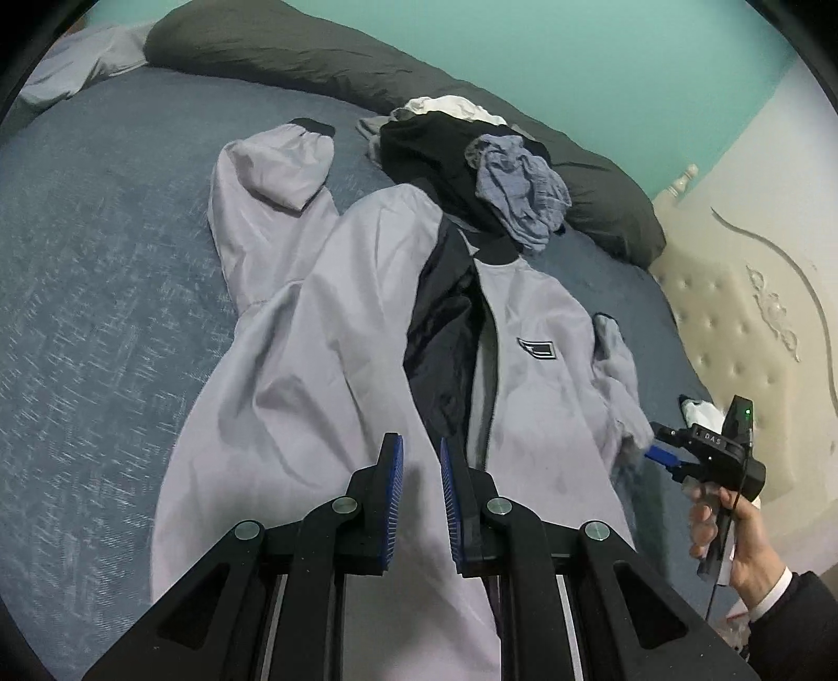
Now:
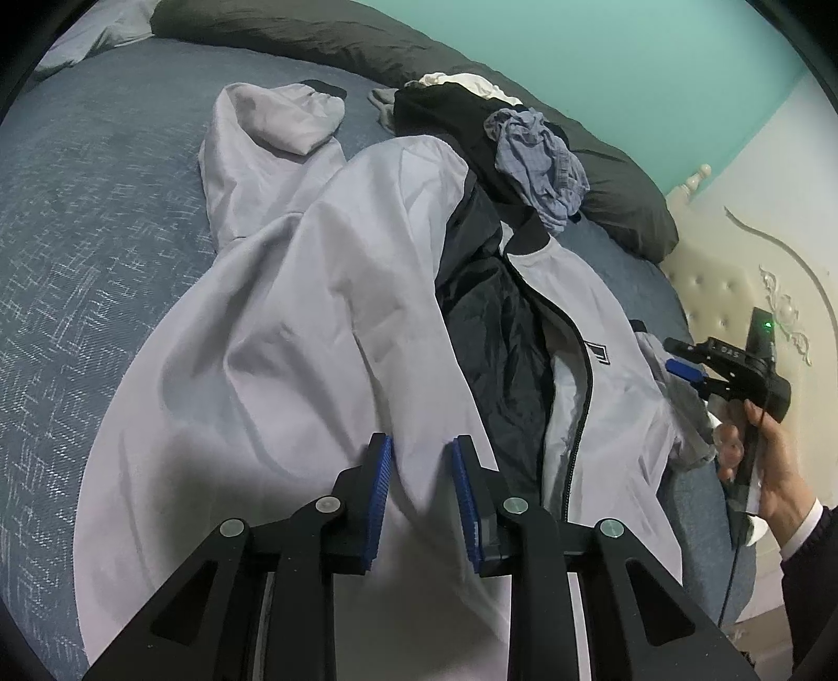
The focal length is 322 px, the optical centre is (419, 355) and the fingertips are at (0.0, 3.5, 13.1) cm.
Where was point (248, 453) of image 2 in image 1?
[277, 467]
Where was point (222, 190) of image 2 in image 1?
[234, 256]
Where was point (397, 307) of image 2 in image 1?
[370, 360]
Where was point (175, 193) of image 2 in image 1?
[192, 254]
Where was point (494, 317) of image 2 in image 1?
[464, 348]
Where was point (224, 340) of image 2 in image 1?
[252, 387]
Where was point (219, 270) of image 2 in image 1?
[246, 336]
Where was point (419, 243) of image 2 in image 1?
[390, 304]
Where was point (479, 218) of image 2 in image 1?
[454, 256]
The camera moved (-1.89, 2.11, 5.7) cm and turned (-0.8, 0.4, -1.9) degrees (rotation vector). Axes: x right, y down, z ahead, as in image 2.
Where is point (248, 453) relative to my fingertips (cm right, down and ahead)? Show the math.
Match in image 1: (277, 467)
Lens distortion: large, but it mostly cancels out here
Corrected for the turn = (277, 467) rotated by (0.8, -0.4, 1.9) degrees = (271, 458)
Parallax in x = 271 − 248 = 23 px
Pixels from centre = 271 − 419 = -148 px
Depth = (focal length × move right − pixels from centre × move ahead) ÷ parallax = (322 × (-1.89) − (-148) × 5.7) ÷ 23 = (-608.58 − (-843.6)) ÷ 23 = 235.02 ÷ 23 = 10.2 cm
Right of the camera ≈ -6.2 cm
Down from the camera ≈ 3.6 cm
From the fingertips = (right, down, depth) − fingertips = (-6.2, 3.6, 10.2) − (0.0, 3.5, 13.1) = (-6.2, 0.1, -2.9) cm
Between the fingers? no
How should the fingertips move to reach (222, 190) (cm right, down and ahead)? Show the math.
Match in image 1: (234, 256)
Lens distortion: too large to triangulate
Estimated depth ≈ 16.9 cm
Right of the camera ≈ -13.4 cm
Down from the camera ≈ -11.2 cm
From the fingertips = (right, down, depth) − fingertips = (-13.4, -11.2, 16.9) − (0.0, 3.5, 13.1) = (-13.4, -14.7, 3.8) cm
Between the fingers? no
